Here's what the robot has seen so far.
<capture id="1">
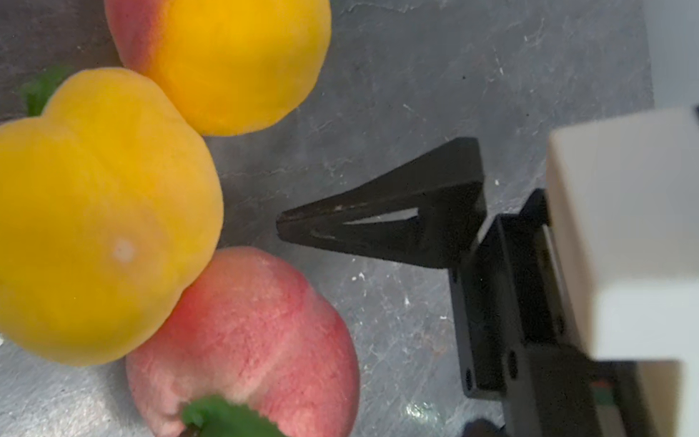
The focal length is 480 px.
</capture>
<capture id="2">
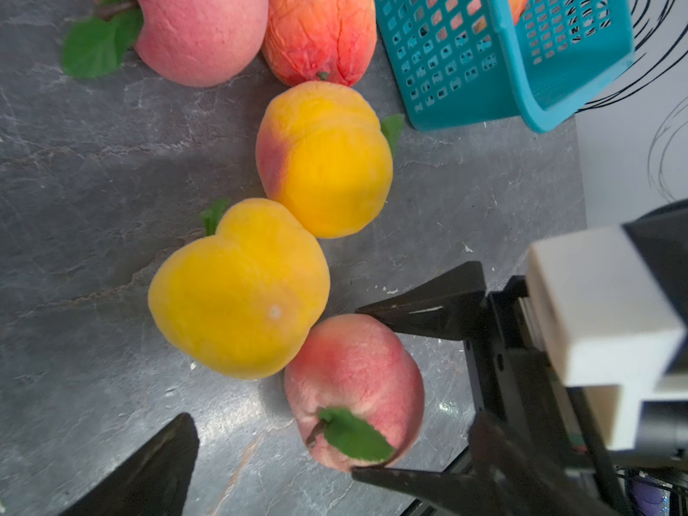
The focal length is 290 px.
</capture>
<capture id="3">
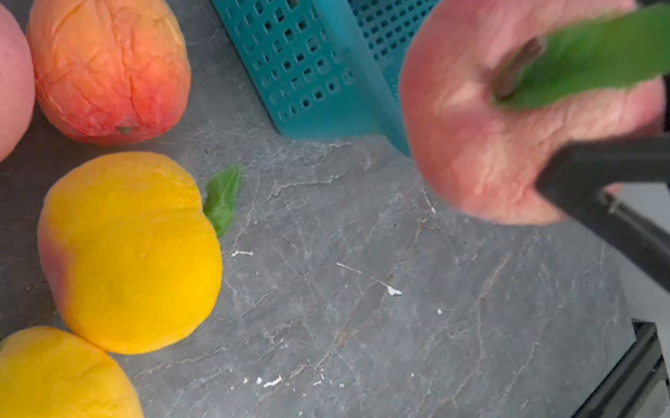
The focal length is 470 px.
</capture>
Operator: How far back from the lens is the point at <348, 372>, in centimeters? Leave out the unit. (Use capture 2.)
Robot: 13.6
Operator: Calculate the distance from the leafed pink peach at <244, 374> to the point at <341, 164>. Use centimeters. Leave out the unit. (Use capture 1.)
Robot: 14.4
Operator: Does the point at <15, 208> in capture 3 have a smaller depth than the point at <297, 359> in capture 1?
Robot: Nope.
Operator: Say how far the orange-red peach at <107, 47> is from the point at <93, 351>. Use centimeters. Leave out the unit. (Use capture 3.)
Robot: 11.0
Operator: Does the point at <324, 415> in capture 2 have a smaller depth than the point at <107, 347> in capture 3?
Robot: Yep.
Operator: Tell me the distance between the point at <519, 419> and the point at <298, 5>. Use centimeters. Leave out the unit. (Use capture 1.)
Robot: 13.2
